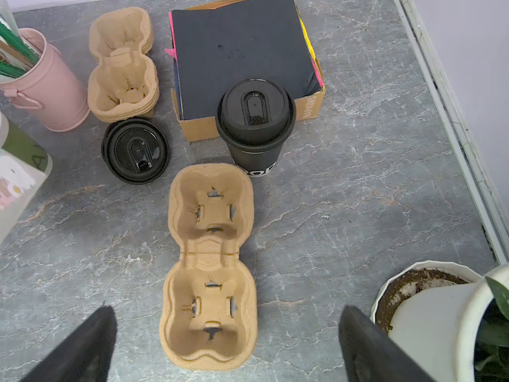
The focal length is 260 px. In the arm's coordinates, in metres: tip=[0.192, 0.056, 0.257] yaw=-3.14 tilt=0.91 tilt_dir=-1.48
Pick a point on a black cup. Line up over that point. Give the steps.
Black cup: at (255, 119)
Spot straight below the gripper: (246, 313)
Gap right in the picture: about 0.017 m
Gap up in the picture: about 0.175 m
Picture right, in the arm's axes = (cos(yaw), sin(yaw)) = (cos(-3.14), sin(-3.14)) = (-1.000, -0.002)
Picture up, in the arm's axes = (-sin(yaw), cos(yaw)) = (0.002, -1.000)
Move = gap right * picture right + gap up * picture up = 0.017 * (-1.000, -0.002) + 0.175 * (0.002, -1.000) = (-0.017, -0.175) m
Goal = tip + move = (0.192, 0.056) + (-0.017, -0.175) = (0.175, -0.119) m
Length of the move = sqrt((-0.017)^2 + (-0.175)^2) = 0.176 m
Already lined up (within 0.02 m)? 0.176 >= 0.02, so no
